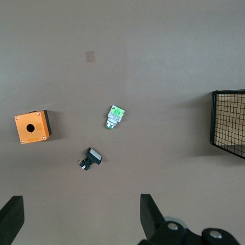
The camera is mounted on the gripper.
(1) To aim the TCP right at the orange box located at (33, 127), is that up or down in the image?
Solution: Up, as the camera sees it.
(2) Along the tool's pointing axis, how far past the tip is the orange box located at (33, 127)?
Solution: 36.8 centimeters or so.
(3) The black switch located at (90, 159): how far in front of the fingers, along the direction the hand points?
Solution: That'd be 40.3 centimeters.
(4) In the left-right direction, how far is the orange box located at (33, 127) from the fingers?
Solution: My estimate is 15.7 centimeters left.
